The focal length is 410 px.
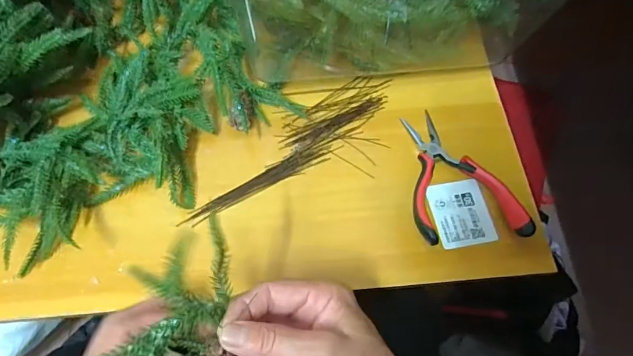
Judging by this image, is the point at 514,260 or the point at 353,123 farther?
the point at 353,123

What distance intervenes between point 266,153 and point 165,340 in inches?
8.22

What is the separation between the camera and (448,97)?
41.6 centimetres

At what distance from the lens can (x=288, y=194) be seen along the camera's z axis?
37.1 centimetres

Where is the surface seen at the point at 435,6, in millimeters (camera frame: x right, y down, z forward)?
(109, -159, 386)

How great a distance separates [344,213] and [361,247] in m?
0.034

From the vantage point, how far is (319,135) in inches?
15.60

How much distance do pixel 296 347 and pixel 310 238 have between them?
0.141m

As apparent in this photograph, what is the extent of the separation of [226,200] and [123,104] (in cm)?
13.0

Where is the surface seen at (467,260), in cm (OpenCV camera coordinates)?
(12.7, 7.0, 35.2)

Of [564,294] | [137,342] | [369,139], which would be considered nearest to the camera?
[137,342]

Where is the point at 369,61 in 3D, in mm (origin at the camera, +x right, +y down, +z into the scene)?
(53, -117, 416)

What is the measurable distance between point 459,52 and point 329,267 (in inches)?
9.97

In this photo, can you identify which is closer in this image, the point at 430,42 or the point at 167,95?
the point at 167,95

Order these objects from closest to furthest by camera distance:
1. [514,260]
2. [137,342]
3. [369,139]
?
[137,342] → [514,260] → [369,139]

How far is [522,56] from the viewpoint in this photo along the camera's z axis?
1189 millimetres

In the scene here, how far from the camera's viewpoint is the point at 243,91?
39.0 centimetres

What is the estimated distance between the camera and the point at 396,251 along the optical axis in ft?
1.152

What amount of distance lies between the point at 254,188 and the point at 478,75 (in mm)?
253

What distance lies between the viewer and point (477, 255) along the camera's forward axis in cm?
35.4

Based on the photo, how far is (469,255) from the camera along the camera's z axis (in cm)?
35.4

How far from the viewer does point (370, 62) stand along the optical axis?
41.7 cm
